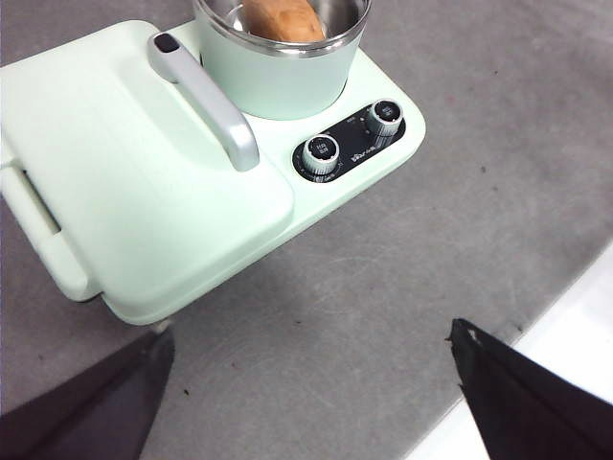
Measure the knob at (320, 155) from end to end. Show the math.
Real size: about 3.8 cm
Edge pixels: (320, 134), (320, 174)
Size in pixels = 174 - 134 = 40 px
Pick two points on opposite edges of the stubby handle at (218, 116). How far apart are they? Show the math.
Real size: about 13.6 cm
Edge pixels: (152, 35), (257, 163)
Size in pixels = sqrt((257 - 152)^2 + (163 - 35)^2) = 166 px
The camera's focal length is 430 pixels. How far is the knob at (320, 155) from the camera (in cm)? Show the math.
Distance = focal length * real size / size in pixels = 430 * 3.8 / 40 = 40.9 cm
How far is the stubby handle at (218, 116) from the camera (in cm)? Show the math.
Distance = focal length * real size / size in pixels = 430 * 13.6 / 166 = 35.2 cm
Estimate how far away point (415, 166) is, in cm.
49.9
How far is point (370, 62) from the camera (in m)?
0.478
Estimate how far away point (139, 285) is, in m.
0.312
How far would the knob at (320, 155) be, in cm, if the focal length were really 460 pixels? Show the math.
Distance = focal length * real size / size in pixels = 460 * 3.8 / 40 = 43.7 cm
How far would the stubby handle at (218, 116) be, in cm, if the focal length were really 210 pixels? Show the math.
Distance = focal length * real size / size in pixels = 210 * 13.6 / 166 = 17.2 cm
